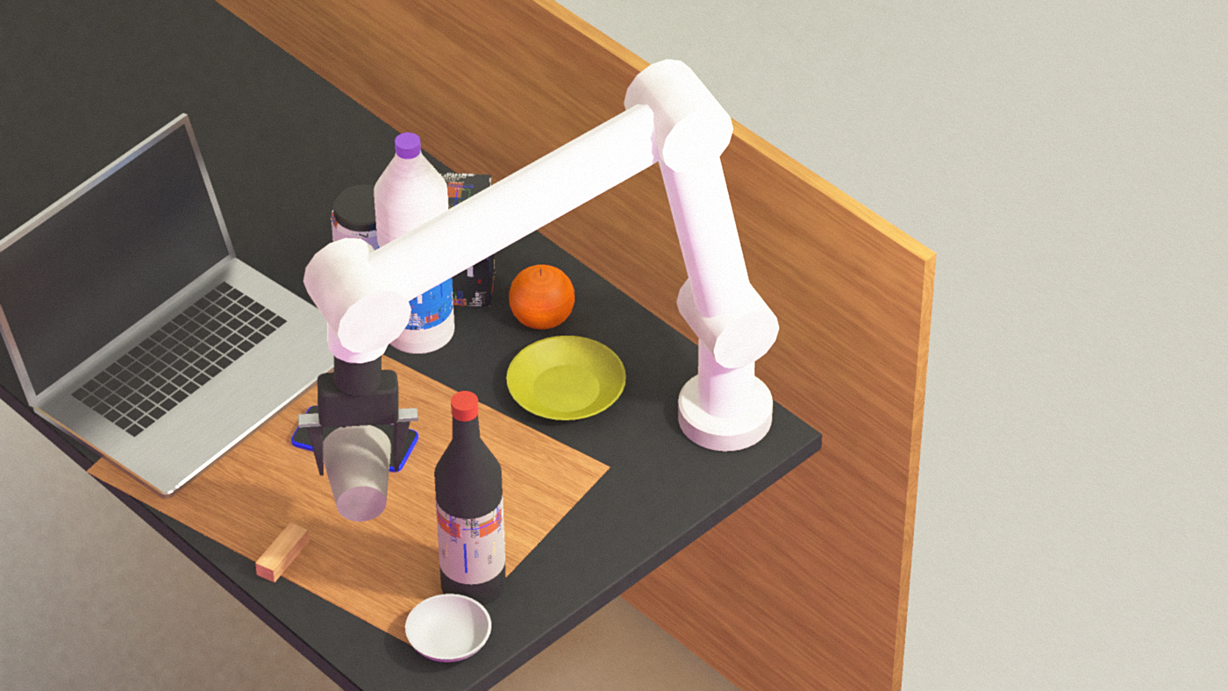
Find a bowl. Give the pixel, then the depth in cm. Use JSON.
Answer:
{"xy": [448, 627], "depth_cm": 403.0}

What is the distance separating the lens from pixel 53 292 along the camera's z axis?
425.9 centimetres

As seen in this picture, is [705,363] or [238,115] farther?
[238,115]

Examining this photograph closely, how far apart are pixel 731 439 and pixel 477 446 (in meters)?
0.422

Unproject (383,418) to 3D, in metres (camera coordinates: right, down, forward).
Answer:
(-0.258, 0.082, 3.943)

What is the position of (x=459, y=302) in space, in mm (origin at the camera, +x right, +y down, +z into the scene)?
(-194, -54, 4412)

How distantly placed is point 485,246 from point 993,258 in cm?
202.2

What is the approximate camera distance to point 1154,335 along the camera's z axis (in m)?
5.580

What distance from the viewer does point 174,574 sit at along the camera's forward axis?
5.228 meters

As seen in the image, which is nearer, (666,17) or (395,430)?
(395,430)

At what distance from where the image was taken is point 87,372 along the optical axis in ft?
14.166

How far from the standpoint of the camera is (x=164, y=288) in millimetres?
4388

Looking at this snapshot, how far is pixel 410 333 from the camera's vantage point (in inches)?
170.60

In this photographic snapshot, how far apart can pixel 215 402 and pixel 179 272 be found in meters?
0.209

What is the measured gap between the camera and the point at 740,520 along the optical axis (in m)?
4.822

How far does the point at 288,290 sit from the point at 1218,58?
223.8cm

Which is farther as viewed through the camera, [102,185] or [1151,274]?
[1151,274]

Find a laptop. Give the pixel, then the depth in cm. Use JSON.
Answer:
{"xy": [152, 319], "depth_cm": 438.3}

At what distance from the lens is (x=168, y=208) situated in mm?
4363
